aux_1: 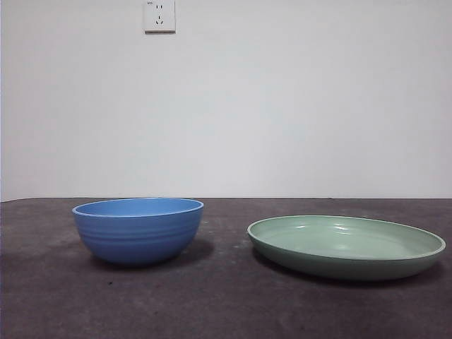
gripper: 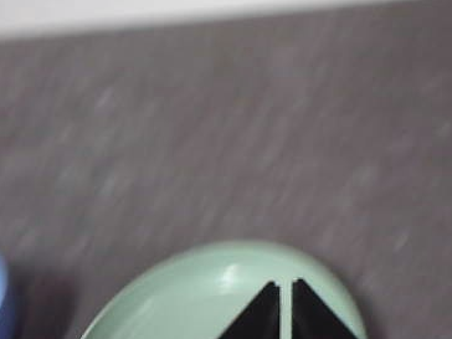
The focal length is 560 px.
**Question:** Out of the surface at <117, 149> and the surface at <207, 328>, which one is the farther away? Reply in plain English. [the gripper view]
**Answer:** The surface at <117, 149>.

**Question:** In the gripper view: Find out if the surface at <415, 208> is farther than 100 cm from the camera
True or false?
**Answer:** False.

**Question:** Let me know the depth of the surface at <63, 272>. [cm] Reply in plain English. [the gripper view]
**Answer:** Somewhere near 49.5 cm.

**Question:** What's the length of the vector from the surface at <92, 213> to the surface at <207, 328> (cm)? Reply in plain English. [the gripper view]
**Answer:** Roughly 19.5 cm.

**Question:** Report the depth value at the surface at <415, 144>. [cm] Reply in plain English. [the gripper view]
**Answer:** Maybe 48.6 cm.

